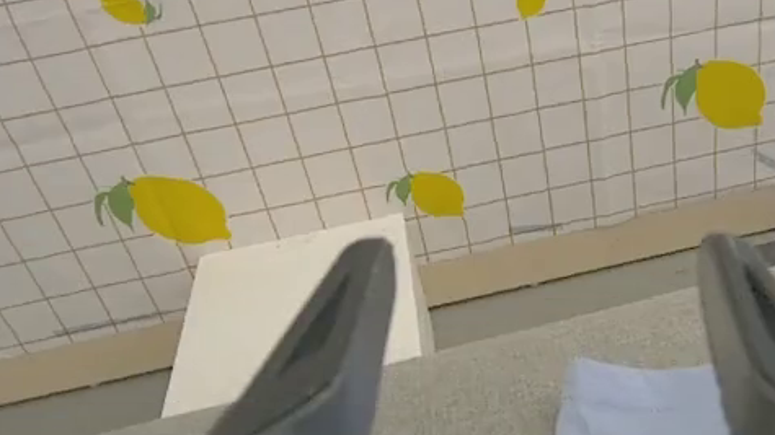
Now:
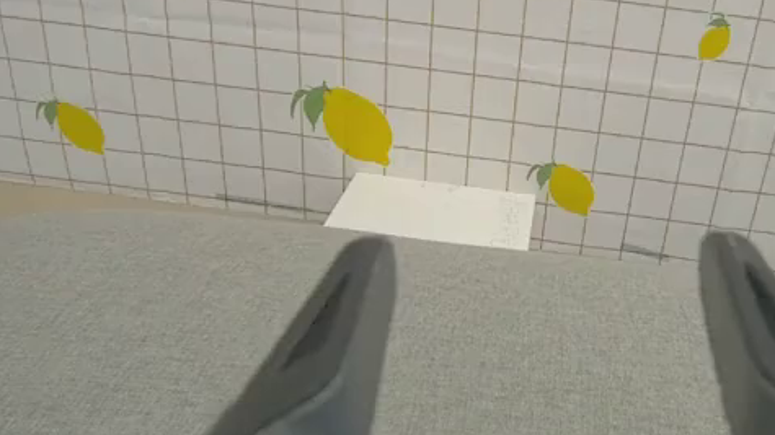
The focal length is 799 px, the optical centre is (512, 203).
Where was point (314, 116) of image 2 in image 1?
[126, 216]
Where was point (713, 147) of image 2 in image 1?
[568, 102]
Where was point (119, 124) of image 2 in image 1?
out of view
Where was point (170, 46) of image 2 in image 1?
out of view
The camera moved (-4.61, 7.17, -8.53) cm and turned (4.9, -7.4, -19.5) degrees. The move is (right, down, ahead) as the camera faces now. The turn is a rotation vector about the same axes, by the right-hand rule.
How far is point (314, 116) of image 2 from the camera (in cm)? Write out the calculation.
Match in image 1: (126, 216)
Lens distortion: small
Without the rotation = (126, 216) rotated by (-4.9, 7.4, 19.5) degrees = (251, 175)
Shift in x = 251 - 314 = -63 px
Pixels from centre = 251 - 512 = -261 px
Depth = (focal length * move right - pixels from centre * move ahead) / shift = (799 * (-4.61) - (-261) * (-8.53)) / (-63) = (-3683.39 - 2226.33) / (-63) = -5909.72 / (-63) = 93.8 cm
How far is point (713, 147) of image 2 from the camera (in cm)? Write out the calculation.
Match in image 1: (568, 102)
Lens distortion: small
Without the rotation = (568, 102) rotated by (-4.9, 7.4, 19.5) degrees = (690, 211)
Shift in y = 211 - 147 = 64 px
Pixels from centre = 211 - 203 = 8 px
Depth = (focal length * move down - pixels from centre * move ahead) / shift = (799 * 7.17 - 8 * (-8.53)) / 64 = (5728.83 - (-68.24)) / 64 = 5797.07 / 64 = 90.6 cm
